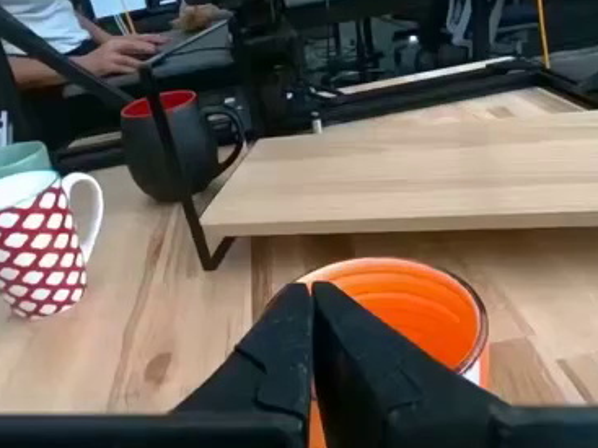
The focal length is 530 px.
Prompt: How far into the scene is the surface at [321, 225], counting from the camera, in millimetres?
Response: 412

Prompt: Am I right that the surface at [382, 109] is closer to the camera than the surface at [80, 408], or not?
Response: No.

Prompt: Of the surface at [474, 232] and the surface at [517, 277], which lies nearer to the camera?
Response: surface at [517, 277]

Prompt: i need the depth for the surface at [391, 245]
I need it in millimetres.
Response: 449

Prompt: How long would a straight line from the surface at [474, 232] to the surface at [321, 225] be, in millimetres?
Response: 131

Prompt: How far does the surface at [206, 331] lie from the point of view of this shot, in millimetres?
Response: 384

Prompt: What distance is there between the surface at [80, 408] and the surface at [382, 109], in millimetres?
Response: 577

